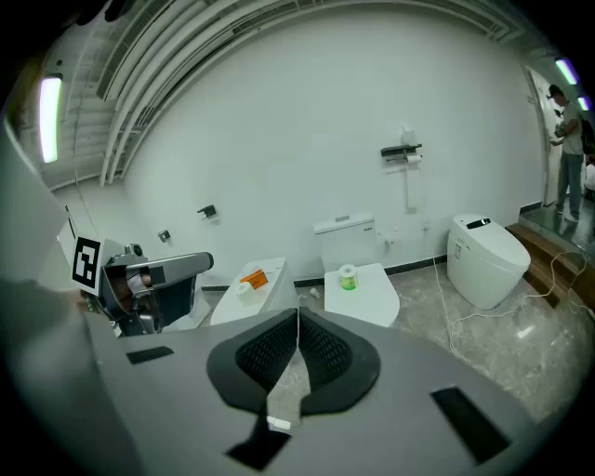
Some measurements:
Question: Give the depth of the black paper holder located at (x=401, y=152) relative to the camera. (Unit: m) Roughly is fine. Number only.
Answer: 0.76

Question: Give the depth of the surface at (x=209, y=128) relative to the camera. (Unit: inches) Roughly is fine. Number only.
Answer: 39

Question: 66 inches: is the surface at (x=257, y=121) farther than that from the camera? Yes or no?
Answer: no

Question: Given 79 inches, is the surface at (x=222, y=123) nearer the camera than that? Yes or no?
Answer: yes

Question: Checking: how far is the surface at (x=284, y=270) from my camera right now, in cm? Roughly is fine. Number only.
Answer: 104

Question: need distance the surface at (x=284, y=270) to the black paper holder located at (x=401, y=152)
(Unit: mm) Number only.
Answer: 1210

